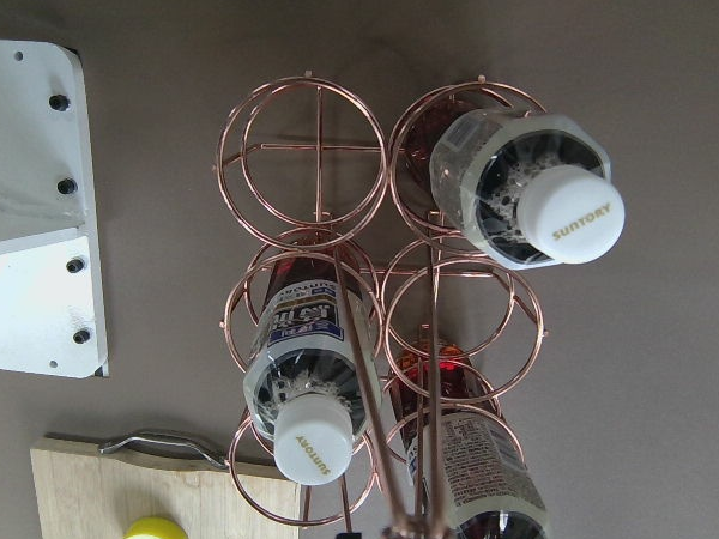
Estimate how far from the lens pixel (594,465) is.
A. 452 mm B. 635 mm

A. 452 mm

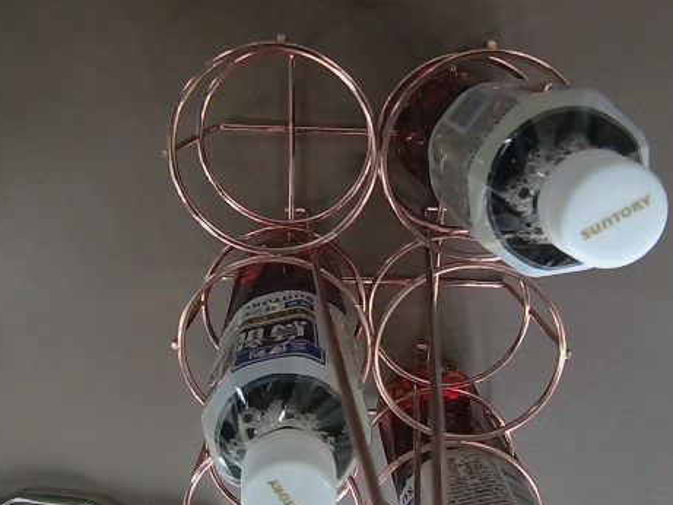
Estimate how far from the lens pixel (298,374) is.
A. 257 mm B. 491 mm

A. 257 mm

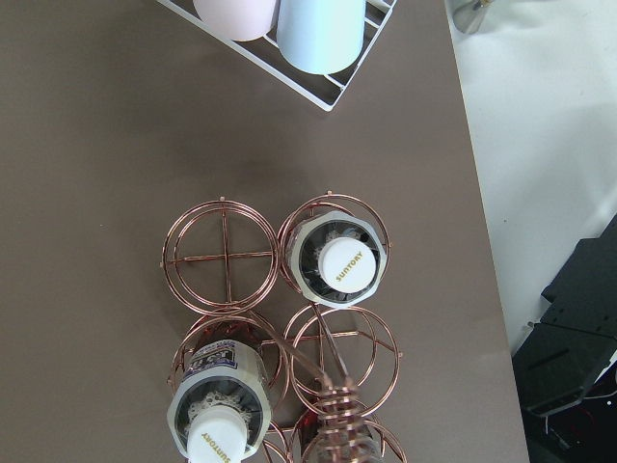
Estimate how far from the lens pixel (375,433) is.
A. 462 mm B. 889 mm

A. 462 mm

